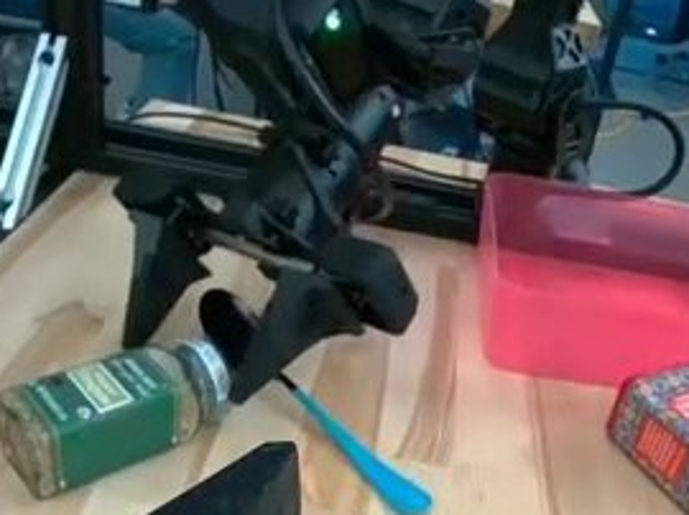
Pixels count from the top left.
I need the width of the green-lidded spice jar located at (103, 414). 53 mm
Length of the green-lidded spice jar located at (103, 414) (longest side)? 108 mm
